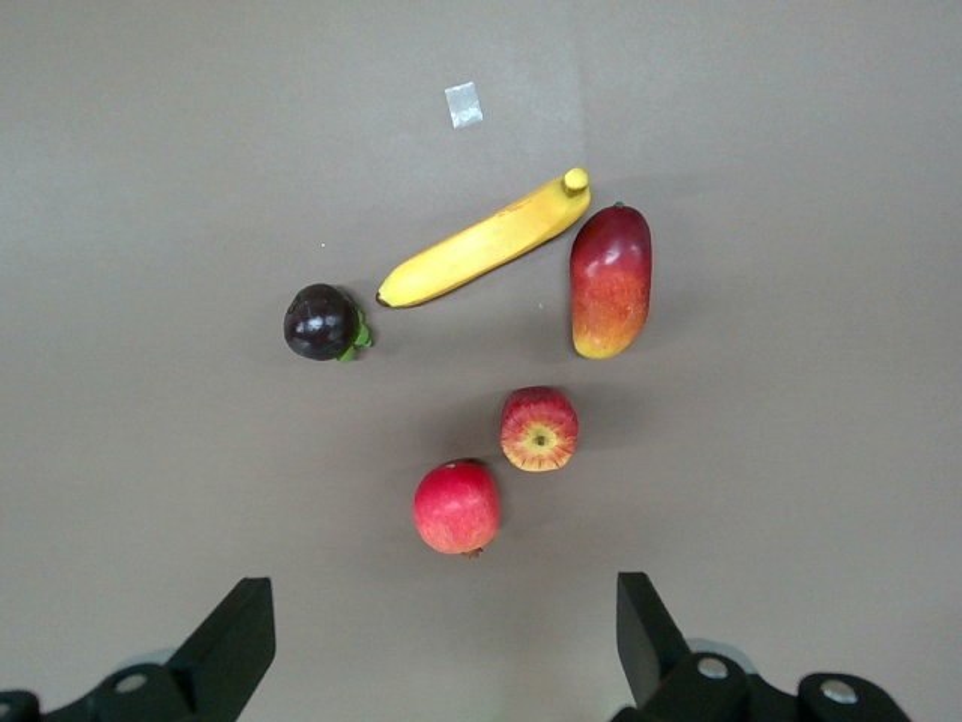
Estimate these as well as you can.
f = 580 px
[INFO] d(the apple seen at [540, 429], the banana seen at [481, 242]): 15.3 cm
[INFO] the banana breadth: 3.7 cm
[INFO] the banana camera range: 45.2 cm
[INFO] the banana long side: 18.5 cm
